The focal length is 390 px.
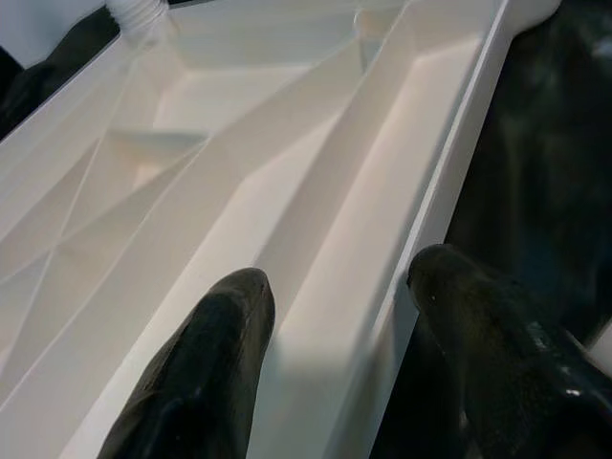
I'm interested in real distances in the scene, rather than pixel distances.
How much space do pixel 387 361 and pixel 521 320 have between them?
1.81 inches

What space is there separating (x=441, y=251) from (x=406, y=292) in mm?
18

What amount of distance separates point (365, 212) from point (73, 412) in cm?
13.1

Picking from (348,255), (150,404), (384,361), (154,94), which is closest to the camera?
(150,404)

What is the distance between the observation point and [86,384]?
142 mm

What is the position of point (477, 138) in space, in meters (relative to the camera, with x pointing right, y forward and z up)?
(0.068, 0.159, 0.037)

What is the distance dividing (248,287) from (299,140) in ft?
0.403

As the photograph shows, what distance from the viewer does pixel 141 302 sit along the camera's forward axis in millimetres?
156

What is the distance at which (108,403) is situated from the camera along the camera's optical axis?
0.466 feet

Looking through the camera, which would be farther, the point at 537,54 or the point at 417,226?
the point at 537,54

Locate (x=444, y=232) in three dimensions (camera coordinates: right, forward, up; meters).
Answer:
(0.047, 0.137, -0.001)

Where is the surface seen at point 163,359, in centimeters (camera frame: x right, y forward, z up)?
(-2.4, 6.5, -2.2)

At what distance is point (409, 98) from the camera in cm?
18.9

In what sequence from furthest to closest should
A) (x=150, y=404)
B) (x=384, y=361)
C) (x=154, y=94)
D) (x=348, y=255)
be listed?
(x=154, y=94) → (x=348, y=255) → (x=384, y=361) → (x=150, y=404)

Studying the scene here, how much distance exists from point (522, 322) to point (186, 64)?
29.6cm

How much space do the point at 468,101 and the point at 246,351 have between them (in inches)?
4.91

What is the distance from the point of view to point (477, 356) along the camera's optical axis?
7.1 centimetres

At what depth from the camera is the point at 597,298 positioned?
124 mm

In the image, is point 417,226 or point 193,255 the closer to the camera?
point 417,226

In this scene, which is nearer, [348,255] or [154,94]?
[348,255]

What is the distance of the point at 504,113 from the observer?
17.8 centimetres

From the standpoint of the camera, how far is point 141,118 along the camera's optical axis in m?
0.265

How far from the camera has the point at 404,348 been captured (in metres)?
0.109
